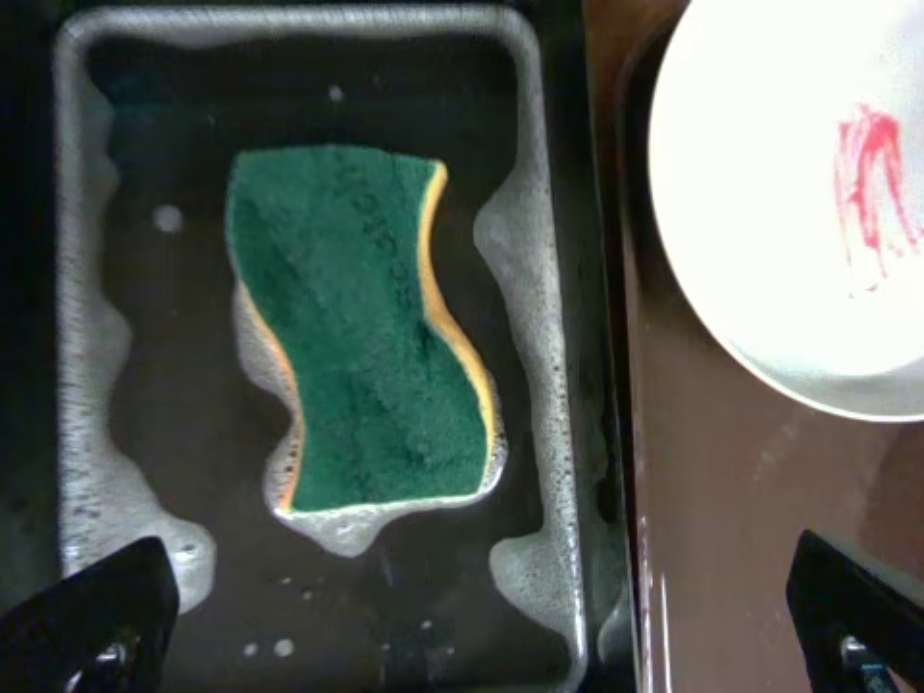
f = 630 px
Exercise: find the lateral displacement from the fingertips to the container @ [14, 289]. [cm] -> To line the gripper up with the container @ [14, 289], it needs to move 16.0 cm left.
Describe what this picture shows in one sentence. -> A wavy green and yellow sponge lies in soapy water in a black tray, beside a white dish with a red smear on a brown surface.
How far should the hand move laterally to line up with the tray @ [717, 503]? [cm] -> Measured left/right from the fingertips, the tray @ [717, 503] sits 8.6 cm right.
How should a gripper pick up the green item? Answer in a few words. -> Pinch it gently across its narrow middle.
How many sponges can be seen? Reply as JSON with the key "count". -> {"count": 1}
